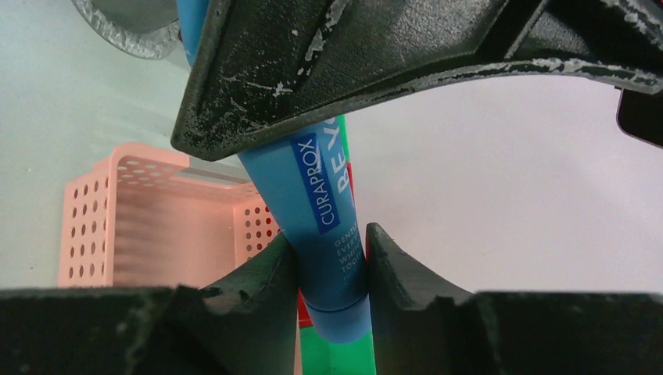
(1) Can you tell how far the spot at <59, 66> is from the camera?
1. 6 in
2. 11 in
Solution: 2
(2) How far from the spot at <145, 151> is the spot at <91, 74>?
1. 11 in
2. 5 in
Solution: 2
(3) Distance from the spot at <148, 94> to the spot at <59, 66>?
1. 3 in
2. 7 in
Solution: 1
(4) Estimate how far from the lens the spot at <57, 158> is.
1. 21 in
2. 42 in
3. 11 in
Solution: 3
(5) Check whether the spot at <277, 196> lies at a greater depth than the spot at <448, 76>.
1. No
2. Yes
Solution: 2
